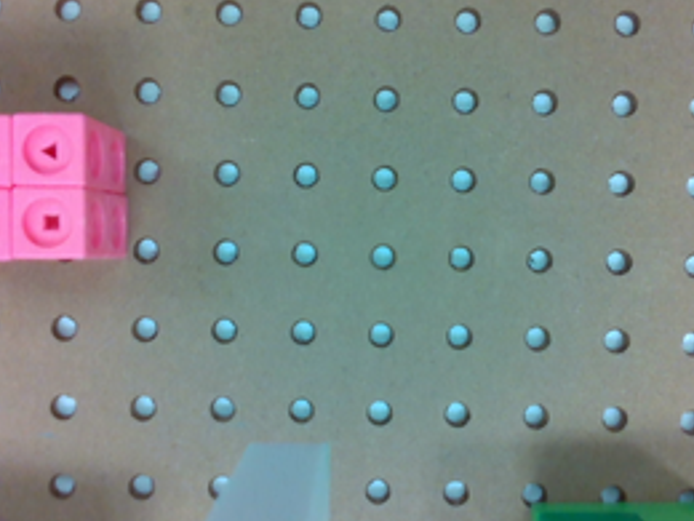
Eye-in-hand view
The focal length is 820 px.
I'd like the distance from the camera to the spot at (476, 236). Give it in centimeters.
The depth is 26.4cm.
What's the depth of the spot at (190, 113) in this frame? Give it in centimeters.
Approximately 26.5cm.
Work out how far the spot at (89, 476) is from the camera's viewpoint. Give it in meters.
The camera is 0.269m from the spot at (89, 476).
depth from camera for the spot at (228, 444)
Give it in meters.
0.268m from the camera.
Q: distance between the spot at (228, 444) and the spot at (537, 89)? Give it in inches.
Around 6.0in, point to point.
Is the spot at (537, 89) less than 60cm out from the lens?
yes
